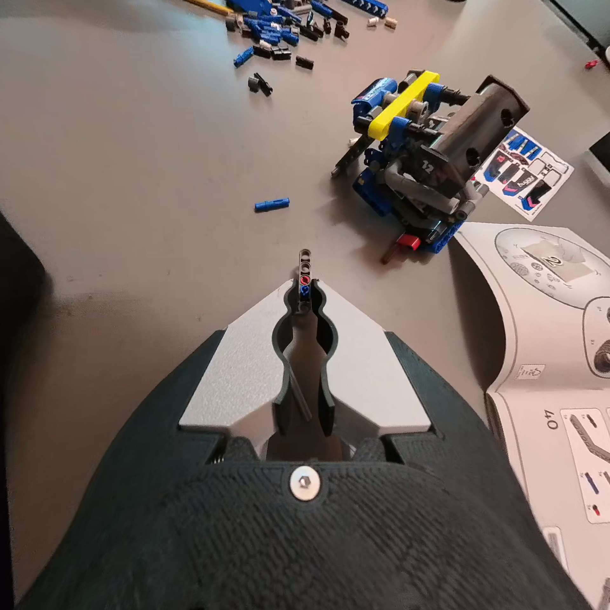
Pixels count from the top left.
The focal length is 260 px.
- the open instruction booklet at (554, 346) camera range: 14.2 centimetres.
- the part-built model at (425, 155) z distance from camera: 11.8 centimetres.
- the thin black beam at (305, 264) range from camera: 15.0 centimetres.
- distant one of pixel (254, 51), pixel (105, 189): Pixel (254, 51).
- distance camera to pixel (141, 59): 21.0 centimetres.
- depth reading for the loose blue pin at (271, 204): 17.4 centimetres.
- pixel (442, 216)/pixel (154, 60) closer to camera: Pixel (442, 216).
